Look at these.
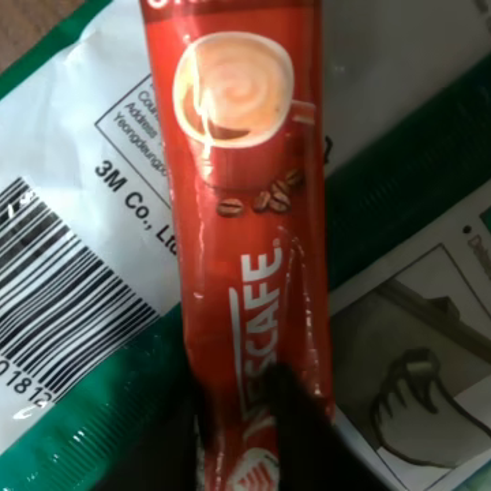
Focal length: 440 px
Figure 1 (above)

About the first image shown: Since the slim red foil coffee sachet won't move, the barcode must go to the right in the image to meet it.
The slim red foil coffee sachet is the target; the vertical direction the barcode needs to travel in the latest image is up.
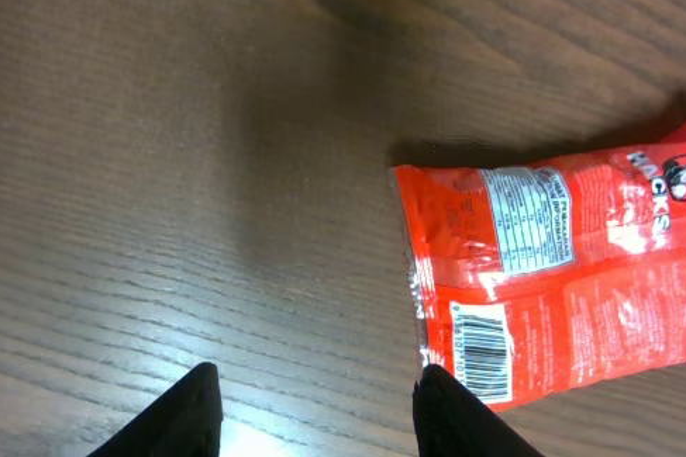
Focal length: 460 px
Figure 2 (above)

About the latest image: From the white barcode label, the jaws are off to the left as seen in the photo.
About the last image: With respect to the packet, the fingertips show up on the left side of the frame.
